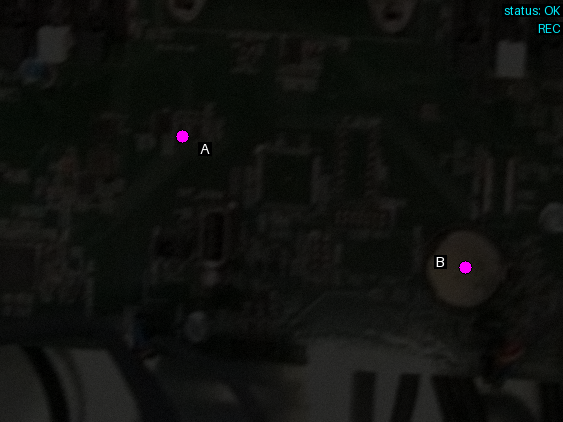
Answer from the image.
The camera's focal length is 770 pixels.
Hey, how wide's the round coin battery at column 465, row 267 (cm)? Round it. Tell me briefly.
2 centimeters
